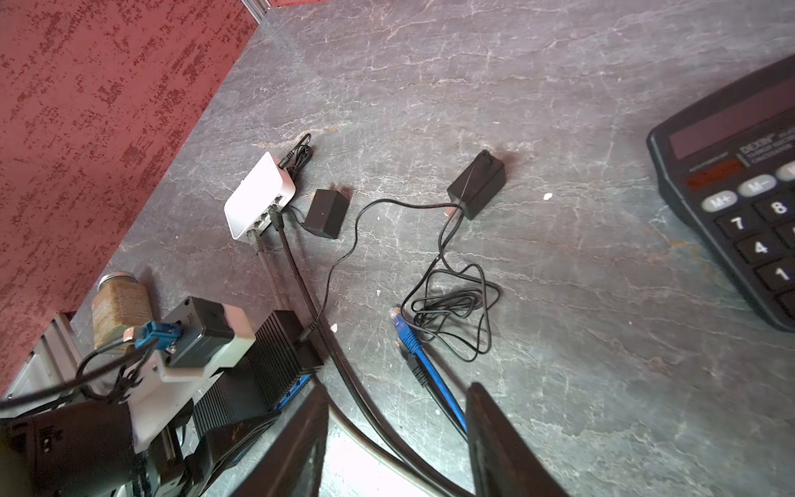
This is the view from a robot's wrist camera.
Q1. How far left/right must the TCP travel to sit in line with the black plug at pixel [413, 365], in cm?
A1. 2.0 centimeters to the right

Q2. What's the spacing between the jaw tips and the blue plug at pixel [400, 322], in cm?
A2. 16.8 centimeters

Q3. How far to the side of the end effector does the box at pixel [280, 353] lie, in cm?
A3. 10.6 centimeters to the left

Q4. From the wrist camera, does the white switch show up left or right of the gripper?
A4. left

Q5. What left-right shift would put the TCP in line with the black pronged adapter, in cm?
A5. 7.5 centimeters to the left

Q6. If the hand keeps moving straight where it points, how far until the fingertips are level with the black plug at pixel [413, 365], in cm?
A6. 10.8 centimeters

